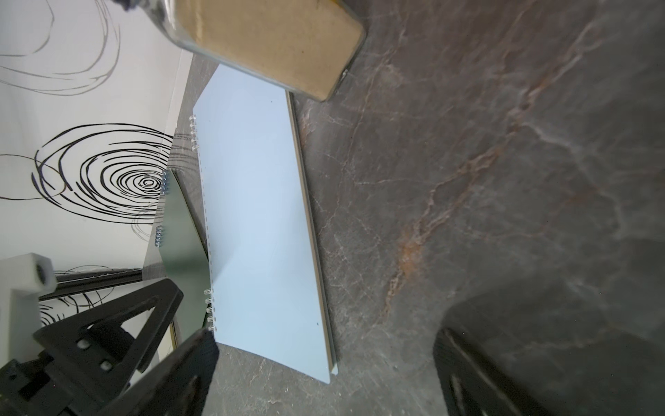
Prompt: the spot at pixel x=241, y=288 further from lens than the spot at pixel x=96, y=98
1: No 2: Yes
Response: 1: No

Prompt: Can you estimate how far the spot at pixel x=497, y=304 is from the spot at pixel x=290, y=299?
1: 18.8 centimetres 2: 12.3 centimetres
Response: 2: 12.3 centimetres

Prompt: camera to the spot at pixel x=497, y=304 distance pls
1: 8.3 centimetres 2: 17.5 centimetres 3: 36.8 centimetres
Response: 1: 8.3 centimetres

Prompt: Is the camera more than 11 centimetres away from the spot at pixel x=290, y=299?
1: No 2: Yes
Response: 2: Yes

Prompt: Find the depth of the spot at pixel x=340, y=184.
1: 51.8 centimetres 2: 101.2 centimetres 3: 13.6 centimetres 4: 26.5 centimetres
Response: 3: 13.6 centimetres

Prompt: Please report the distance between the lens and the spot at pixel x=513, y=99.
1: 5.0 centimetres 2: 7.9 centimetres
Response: 2: 7.9 centimetres

